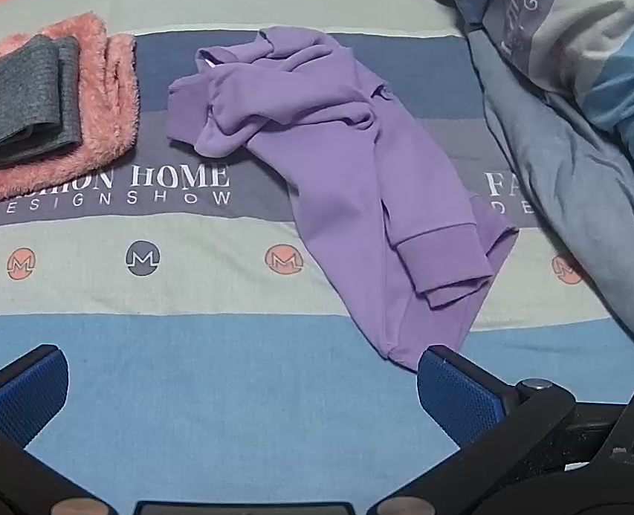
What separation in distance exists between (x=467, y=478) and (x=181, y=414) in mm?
436

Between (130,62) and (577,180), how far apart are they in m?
0.53

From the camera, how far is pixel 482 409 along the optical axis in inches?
4.03

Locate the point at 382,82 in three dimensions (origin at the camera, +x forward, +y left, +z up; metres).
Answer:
(0.603, -0.077, 0.196)

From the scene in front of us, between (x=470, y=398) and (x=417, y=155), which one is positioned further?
(x=417, y=155)

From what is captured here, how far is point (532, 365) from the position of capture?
0.48m

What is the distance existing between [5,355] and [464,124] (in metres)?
0.55

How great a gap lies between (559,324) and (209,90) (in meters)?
0.42

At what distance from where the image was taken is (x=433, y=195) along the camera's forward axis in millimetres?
510

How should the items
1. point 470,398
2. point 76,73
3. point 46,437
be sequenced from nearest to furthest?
point 470,398 → point 46,437 → point 76,73

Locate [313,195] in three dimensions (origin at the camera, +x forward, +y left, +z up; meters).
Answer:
(0.521, 0.003, 0.058)

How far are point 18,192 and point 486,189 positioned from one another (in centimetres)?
51.9

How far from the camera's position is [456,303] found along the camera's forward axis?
1.637 feet

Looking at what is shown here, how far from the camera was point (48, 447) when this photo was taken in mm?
452

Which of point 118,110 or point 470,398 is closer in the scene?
point 470,398

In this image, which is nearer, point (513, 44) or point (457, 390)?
point (457, 390)

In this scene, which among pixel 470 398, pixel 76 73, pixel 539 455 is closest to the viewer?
pixel 539 455

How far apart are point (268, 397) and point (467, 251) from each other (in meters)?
0.22

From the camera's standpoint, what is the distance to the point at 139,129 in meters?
0.61

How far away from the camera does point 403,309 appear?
1.632ft

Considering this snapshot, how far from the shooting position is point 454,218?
1.639 ft

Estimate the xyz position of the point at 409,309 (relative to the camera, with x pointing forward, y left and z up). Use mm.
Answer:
(498, -85, -48)

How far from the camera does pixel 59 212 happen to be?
0.56 meters
